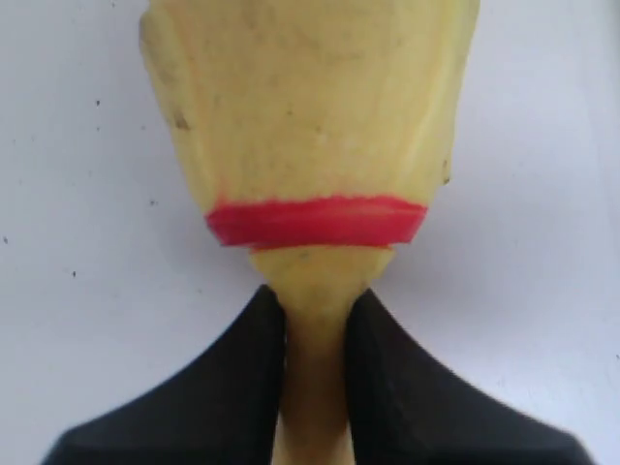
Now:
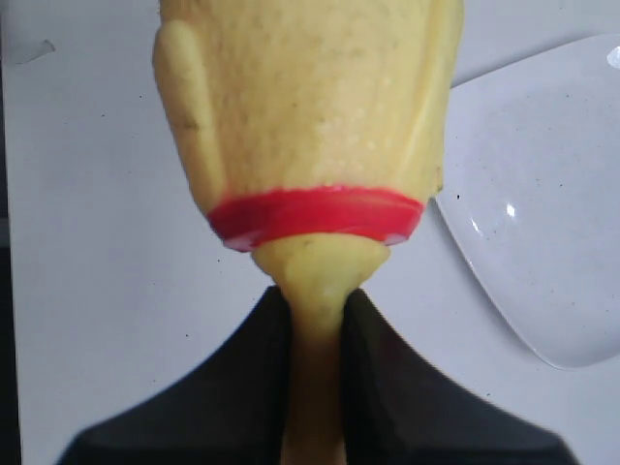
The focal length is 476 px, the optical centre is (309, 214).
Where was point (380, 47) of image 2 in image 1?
moved
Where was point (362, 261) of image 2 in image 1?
moved
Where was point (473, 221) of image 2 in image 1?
out of view
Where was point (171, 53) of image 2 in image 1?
moved
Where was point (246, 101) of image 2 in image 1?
moved
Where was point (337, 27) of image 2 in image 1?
moved
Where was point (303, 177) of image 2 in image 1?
moved
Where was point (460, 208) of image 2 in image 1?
out of view
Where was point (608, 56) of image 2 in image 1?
out of view
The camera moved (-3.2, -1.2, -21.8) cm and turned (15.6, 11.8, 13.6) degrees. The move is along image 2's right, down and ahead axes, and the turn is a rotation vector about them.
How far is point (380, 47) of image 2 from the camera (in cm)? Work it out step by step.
Match in image 1: it moved, so can't triangulate
Depth by eye ~ 9.8 cm
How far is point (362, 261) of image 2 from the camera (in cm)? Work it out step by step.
Match in image 1: it moved, so can't triangulate
Depth by eye ~ 10.7 cm
